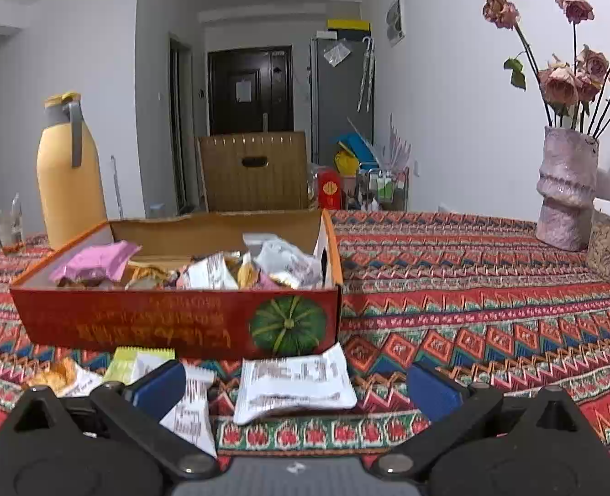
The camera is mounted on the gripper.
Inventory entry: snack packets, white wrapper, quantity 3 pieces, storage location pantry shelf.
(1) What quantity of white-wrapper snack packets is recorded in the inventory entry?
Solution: The recorded quantity is 3 pieces.
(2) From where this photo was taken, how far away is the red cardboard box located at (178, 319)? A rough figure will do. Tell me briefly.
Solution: Depth: 25 cm.
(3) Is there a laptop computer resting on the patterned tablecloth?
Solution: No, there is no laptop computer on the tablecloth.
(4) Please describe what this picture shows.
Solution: The picture shows a table covered with a colourful patterned cloth, bearing an open box of wrapped packets, a yellow jug and a vase of dried pink flowers, with a dark gripper in the foreground and a dark door in the background.
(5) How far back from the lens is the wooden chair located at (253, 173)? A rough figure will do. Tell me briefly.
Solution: 118 cm from the camera.
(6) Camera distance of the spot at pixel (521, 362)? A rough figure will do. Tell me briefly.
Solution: 25 cm, roughly.
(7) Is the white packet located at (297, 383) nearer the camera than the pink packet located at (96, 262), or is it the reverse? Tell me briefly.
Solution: It looks like the white packet is nearer.
